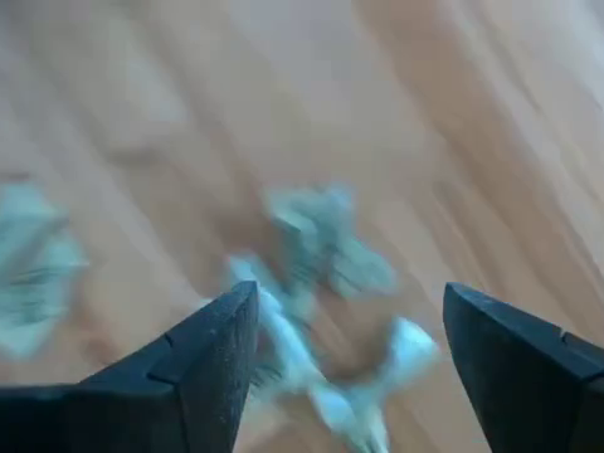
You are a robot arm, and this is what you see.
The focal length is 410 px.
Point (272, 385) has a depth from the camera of 192 mm.
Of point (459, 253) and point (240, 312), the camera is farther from point (459, 253).
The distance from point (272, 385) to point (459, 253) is 109 mm.
